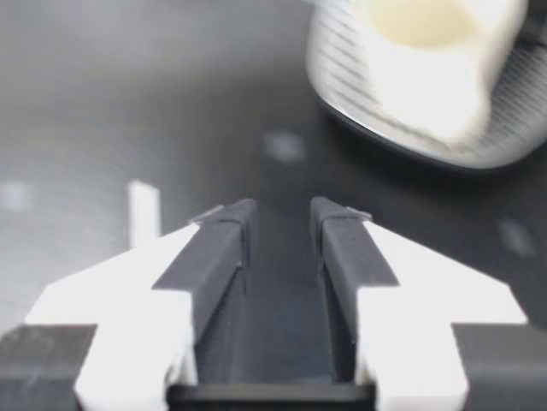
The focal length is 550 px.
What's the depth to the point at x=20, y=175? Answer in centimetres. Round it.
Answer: About 44cm.
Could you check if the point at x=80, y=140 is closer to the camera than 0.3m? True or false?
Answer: False.
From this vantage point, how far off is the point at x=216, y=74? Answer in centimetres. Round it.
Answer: About 43cm.
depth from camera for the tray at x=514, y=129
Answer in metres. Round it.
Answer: About 0.33m.
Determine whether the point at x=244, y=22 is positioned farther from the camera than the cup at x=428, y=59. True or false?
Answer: True.
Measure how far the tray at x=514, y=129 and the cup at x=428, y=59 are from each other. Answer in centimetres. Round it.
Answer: About 9cm.
